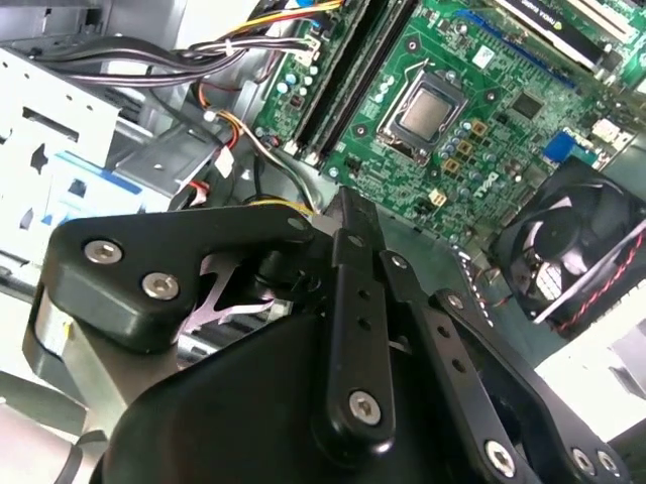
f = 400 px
### If this photo were flipped left to right, which half would the part of the green motherboard near (445, 116) appear in, left or right? Answer in JSON.
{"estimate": "left"}

### After rotating the image 180 degrees, would the fan be shown higher than the CPU socket? Answer in JSON.
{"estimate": "yes"}

### If the fan were turned to face away from the CPU socket, which way would it face in the image, left or right? Answer in JSON.
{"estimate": "right"}

### If someone blew on the fan from the side facing the middle of the photo, which way would it drift in the image, left or right? Answer in JSON.
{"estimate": "right"}

### Where would you grab the CPU socket, its right or left side, to pull it in toward the middle of the image? Answer in JSON.
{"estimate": "left"}

### Which image direction, right or left, takes a centred tool toward the green motherboard near (445, 116)? Answer in JSON.
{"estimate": "right"}

